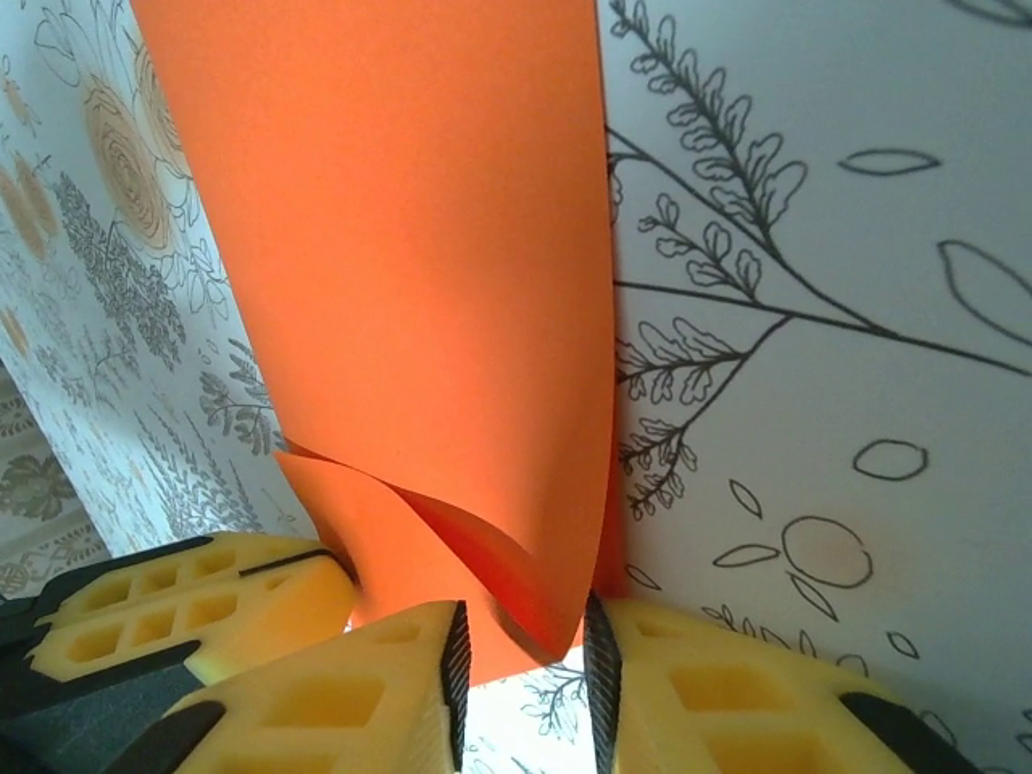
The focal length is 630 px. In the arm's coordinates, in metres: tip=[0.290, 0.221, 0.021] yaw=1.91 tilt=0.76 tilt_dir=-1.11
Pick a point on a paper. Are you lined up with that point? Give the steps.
Paper: pixel (420, 291)
Spot straight below the gripper: (559, 597)
Offset right in the image ≈ -0.027 m
Offset up in the image ≈ 0.043 m
Image right, in the arm's axes = (cos(yaw), sin(yaw)) = (cos(1.91), sin(1.91)) = (-0.333, 0.943)
Image up, in the arm's axes = (-sin(yaw), cos(yaw)) = (-0.943, -0.333)
Move = offset right × image right + offset up × image up = -0.027 × (-0.333, 0.943) + 0.043 × (-0.943, -0.333) = (-0.032, -0.040) m
Target = tip + move = (0.290, 0.221) + (-0.032, -0.040) = (0.258, 0.181) m
Length of the move = √((-0.032)² + (-0.040)²) = 0.051 m
Lined up (within 0.02 m)? 0.051 ≥ 0.02, so no
